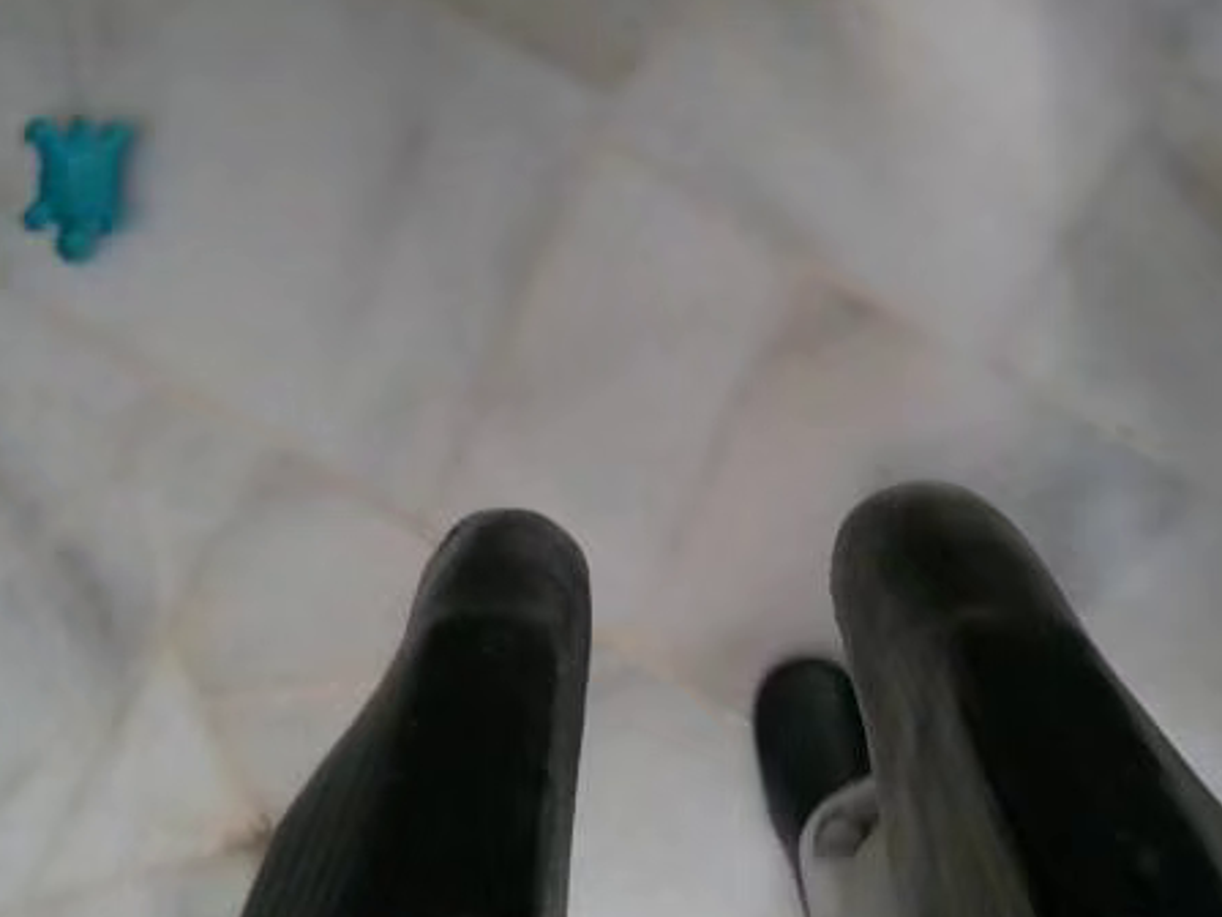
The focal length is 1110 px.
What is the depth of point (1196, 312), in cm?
61.8
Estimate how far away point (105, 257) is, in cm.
69.5
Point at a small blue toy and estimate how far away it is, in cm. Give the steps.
Pixel: (80, 195)
Endpoints: (80, 118), (80, 260)
Size in pixels = 260 - 118 = 142 px
True size ≈ 9.2 cm
Depth = focal length * true size / size in pixels = 1110 * 9.2 / 142 = 71.9 cm
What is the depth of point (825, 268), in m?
0.641
